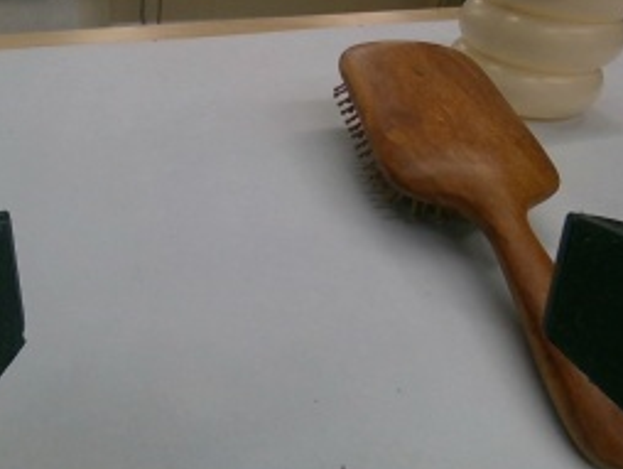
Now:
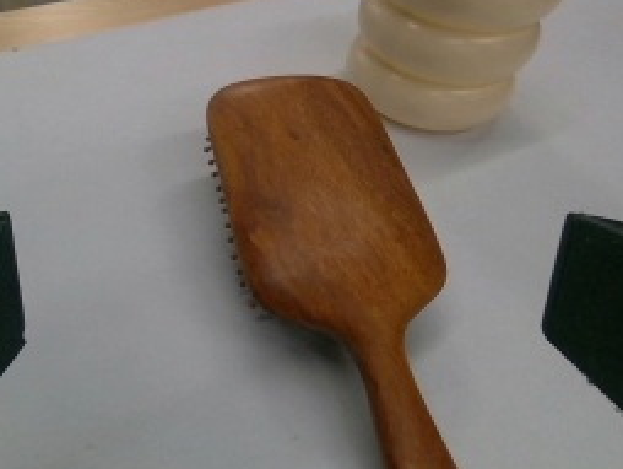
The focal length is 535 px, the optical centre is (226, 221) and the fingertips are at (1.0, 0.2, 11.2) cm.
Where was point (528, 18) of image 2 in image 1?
[619, 11]
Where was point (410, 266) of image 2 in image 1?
[529, 164]
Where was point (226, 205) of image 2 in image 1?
[360, 121]
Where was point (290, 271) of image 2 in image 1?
[424, 156]
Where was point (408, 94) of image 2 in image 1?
[507, 81]
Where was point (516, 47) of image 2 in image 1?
[606, 40]
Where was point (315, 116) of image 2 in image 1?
[435, 63]
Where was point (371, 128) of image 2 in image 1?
[483, 79]
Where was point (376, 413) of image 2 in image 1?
[506, 262]
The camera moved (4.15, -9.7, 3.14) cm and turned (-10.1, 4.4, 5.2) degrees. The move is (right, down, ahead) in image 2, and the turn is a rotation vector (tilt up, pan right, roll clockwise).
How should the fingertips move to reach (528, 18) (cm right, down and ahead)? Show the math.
Match in image 1: (619, 11)
Lens distortion: small
With the camera's turn undone = (619, 11) rotated by (10.1, -4.4, -5.2) degrees = (567, -128)
Shift in y = -128 - 18 = -146 px
Pixels from centre = -128 - 221 = -349 px
Depth = (focal length * move down - pixels from centre * move ahead) / shift = (535 * (-9.7) - (-349) * 3.14) / (-146) = (-5189.5 - (-1095.86)) / (-146) = -4093.64 / (-146) = 28.0 cm
Right of the camera ≈ 16.0 cm
Down from the camera ≈ -10.8 cm
Offset = (right, down, depth) - fingertips = (16.0, -10.8, 28.0) - (1.0, 0.2, 11.2) = (15.0, -11.0, 16.8) cm
Would closing now pinch that exact spot? no
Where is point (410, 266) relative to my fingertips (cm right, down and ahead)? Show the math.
Match in image 1: (529, 164)
Lens distortion: small
With the camera's turn undone = (529, 164) rotated by (10.1, -4.4, -5.2) degrees = (477, 44)
Shift in y = 44 - 266 = -222 px
Pixels from centre = 44 - 221 = -177 px
Depth = (focal length * move down - pixels from centre * move ahead) / shift = (535 * (-9.7) - (-177) * 3.14) / (-222) = (-5189.5 - (-555.78)) / (-222) = -4633.72 / (-222) = 20.9 cm
Right of the camera = (x - centre x) * depth / focal length = (410 - 226) * 20.9 / 535 = 7.2 cm
Down from the camera = (y - centre y) * depth / focal length = (266 - 221) * 20.9 / 535 = 1.8 cm
Offset = (right, down, depth) - fingertips = (7.2, 1.8, 20.9) - (1.0, 0.2, 11.2) = (6.2, 1.6, 9.7) cm
Would closing now pinch that exact spot? no
